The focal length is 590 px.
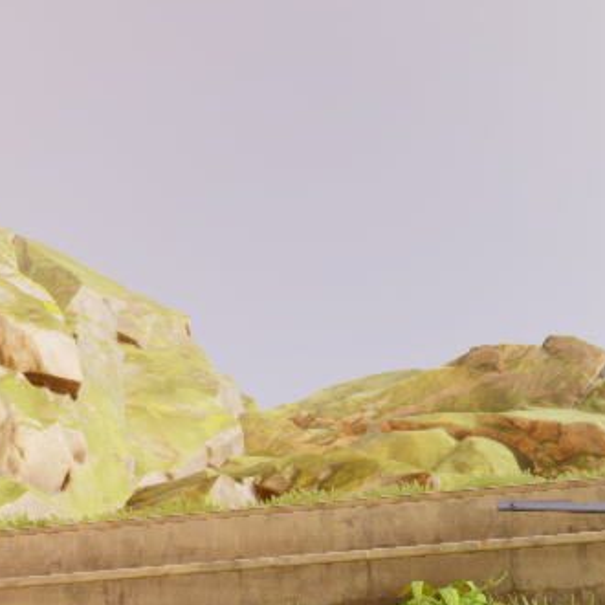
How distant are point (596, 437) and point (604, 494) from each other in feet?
25.9

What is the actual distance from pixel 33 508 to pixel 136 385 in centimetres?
796

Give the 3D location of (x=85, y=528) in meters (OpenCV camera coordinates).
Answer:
(-2.28, 2.43, 6.08)

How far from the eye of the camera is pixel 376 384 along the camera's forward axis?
79.3 ft

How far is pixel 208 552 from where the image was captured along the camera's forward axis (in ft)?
18.7

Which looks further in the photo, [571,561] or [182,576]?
[182,576]

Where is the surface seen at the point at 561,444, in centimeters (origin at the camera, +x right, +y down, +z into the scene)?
(593, 328, 1256)

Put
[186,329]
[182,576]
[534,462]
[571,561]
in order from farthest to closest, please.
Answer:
[186,329]
[534,462]
[182,576]
[571,561]

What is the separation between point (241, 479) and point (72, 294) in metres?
10.1

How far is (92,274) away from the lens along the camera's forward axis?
22.3 m

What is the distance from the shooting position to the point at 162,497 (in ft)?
34.8

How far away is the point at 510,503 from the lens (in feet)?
17.5

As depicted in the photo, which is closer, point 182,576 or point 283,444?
point 182,576

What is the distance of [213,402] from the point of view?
1834cm

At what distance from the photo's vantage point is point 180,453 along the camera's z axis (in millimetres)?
15385

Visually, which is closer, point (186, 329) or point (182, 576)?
point (182, 576)

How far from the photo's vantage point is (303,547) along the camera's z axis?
218 inches

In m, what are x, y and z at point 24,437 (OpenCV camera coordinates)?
(-4.96, 2.53, 10.75)

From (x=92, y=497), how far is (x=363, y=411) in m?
9.00

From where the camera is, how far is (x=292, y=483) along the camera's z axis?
10.2 m

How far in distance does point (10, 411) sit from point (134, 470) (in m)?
4.20

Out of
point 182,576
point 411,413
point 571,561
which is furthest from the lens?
point 411,413

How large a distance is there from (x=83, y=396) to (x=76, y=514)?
12.3 feet
